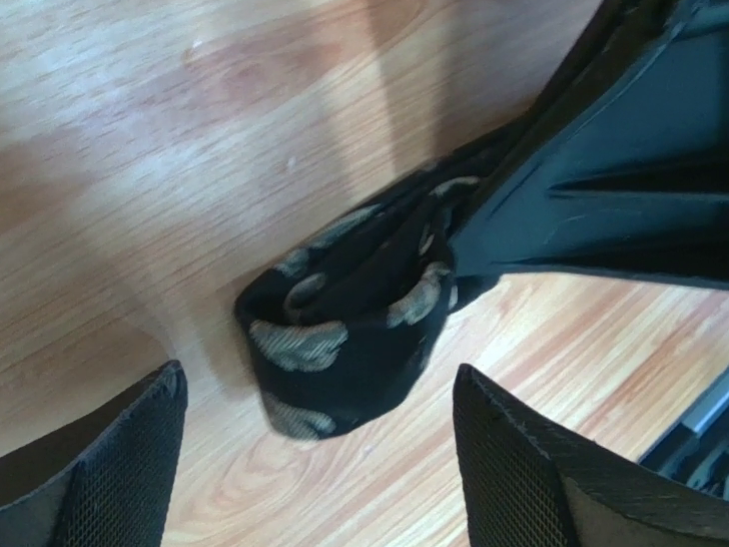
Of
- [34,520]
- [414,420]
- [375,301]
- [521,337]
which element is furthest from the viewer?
[521,337]

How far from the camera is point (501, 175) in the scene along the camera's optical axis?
15.9 centimetres

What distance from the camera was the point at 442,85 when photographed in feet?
0.577

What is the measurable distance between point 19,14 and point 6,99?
0.047 feet

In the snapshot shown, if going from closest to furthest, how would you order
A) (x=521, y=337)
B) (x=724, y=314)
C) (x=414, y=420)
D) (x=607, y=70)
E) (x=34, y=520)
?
(x=34, y=520) → (x=607, y=70) → (x=414, y=420) → (x=521, y=337) → (x=724, y=314)

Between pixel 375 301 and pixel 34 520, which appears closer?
pixel 34 520

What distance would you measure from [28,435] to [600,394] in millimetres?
244

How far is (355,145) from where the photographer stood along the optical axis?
0.163 m

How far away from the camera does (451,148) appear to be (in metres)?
0.186

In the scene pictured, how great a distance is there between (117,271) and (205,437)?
5.2 centimetres

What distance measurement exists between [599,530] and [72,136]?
0.353 ft

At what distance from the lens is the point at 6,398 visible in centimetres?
12.5

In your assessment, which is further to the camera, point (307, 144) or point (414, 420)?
point (414, 420)

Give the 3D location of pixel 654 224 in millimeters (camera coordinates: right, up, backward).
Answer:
(67, 11, -156)

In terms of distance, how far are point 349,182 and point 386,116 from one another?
19 millimetres

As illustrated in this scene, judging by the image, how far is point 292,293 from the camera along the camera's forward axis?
0.155m

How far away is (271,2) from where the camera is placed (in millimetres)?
137

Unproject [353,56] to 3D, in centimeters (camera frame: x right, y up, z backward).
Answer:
(-0.3, 5.1, -15.5)

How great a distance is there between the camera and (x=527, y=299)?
235 millimetres

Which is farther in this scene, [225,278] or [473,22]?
[473,22]

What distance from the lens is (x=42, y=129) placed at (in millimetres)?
115

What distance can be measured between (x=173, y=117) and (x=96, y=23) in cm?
2.2

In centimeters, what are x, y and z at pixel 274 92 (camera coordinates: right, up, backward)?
(-2.0, 4.0, -14.4)
